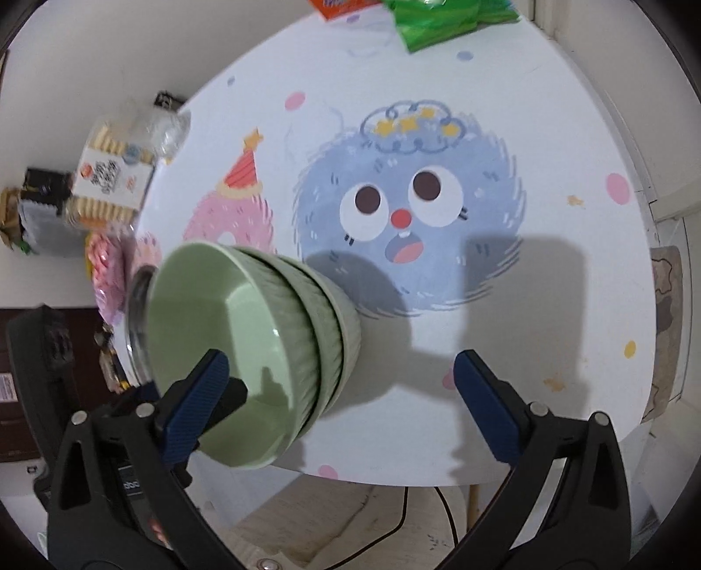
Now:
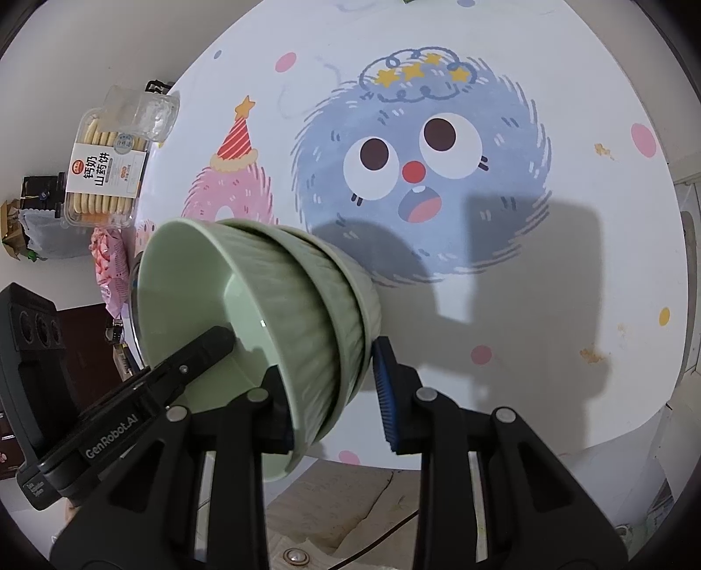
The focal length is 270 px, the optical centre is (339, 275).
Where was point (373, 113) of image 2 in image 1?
[370, 161]
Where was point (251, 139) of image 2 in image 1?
[257, 171]
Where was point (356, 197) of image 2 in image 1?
[348, 238]
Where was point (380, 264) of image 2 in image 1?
[366, 298]
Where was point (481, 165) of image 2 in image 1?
[461, 215]
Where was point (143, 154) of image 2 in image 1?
[149, 167]
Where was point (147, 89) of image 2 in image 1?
[157, 100]
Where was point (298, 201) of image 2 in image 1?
[297, 234]
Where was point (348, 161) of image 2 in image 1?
[344, 204]
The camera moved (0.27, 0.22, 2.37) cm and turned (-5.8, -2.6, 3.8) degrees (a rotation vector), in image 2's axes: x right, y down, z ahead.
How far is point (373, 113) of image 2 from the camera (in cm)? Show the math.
In image 1: (370, 161)
Lens distortion: too large to triangulate
Estimated depth ≈ 16.2 cm
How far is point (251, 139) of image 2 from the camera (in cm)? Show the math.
In image 1: (257, 171)
Lens distortion: too large to triangulate
Estimated depth ≈ 21.9 cm
